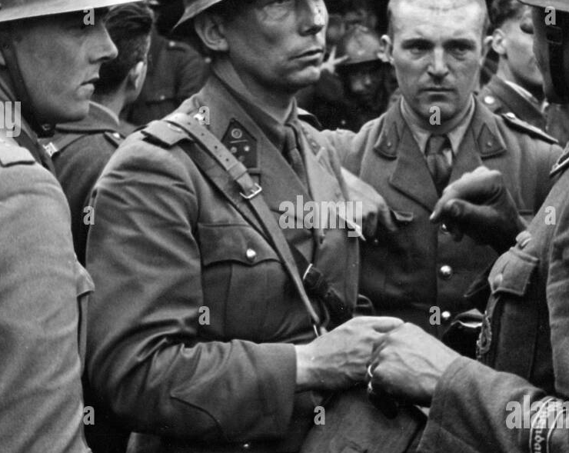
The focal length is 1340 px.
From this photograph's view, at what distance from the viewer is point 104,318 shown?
3.30 m

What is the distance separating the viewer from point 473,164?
4.87 metres

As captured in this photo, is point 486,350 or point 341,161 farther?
point 341,161

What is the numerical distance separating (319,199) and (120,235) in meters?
0.62

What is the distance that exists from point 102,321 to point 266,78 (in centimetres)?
81

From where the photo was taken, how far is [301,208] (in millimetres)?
3588

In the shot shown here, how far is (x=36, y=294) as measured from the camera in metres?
2.51

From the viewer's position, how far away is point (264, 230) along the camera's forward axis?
3.41 m

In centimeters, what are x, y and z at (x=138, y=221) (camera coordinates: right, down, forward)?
(-36, -1, 331)

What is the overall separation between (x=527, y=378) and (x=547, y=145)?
2.36m

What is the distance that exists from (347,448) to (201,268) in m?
0.58

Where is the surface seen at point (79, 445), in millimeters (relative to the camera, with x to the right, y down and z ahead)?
(-393, 420, 2568)

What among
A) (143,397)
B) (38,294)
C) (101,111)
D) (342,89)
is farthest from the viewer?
(342,89)

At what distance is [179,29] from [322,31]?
1.32 feet

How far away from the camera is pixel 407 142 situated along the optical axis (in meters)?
4.93

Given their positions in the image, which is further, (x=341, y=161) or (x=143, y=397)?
(x=341, y=161)

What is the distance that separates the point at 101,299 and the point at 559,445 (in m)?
1.28

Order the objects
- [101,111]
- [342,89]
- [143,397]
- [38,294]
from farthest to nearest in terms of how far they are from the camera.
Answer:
[342,89] → [101,111] → [143,397] → [38,294]

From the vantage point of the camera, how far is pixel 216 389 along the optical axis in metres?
3.27

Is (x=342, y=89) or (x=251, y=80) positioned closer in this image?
(x=251, y=80)

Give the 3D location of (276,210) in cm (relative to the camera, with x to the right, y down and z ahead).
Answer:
(-2, -4, 352)

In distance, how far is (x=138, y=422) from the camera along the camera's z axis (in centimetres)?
333

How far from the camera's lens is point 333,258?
3628 millimetres
